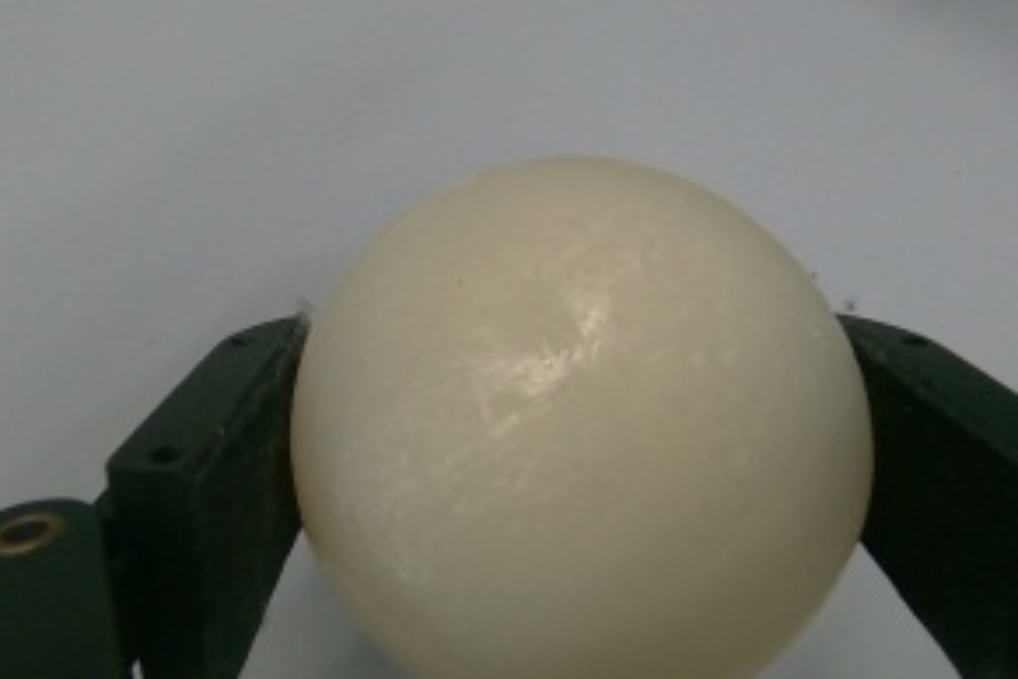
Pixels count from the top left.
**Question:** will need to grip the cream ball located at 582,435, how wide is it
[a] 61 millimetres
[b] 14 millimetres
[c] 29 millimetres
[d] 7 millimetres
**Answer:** [a] 61 millimetres

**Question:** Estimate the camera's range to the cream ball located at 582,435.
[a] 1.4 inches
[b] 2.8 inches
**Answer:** [b] 2.8 inches

